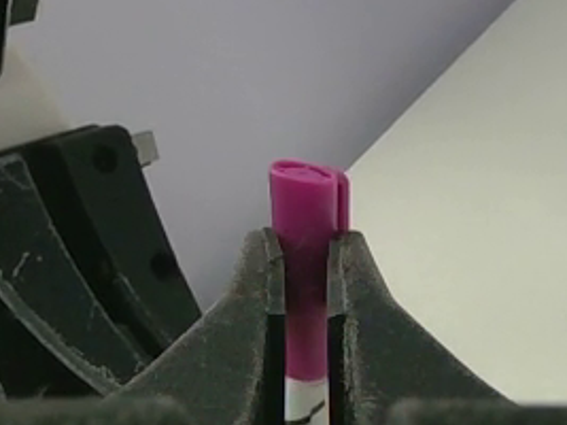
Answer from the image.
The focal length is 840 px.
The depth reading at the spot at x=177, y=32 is 0.746 metres.
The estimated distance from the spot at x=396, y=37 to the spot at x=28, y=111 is 0.600 metres.
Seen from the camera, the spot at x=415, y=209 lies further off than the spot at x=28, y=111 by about 0.409 metres.
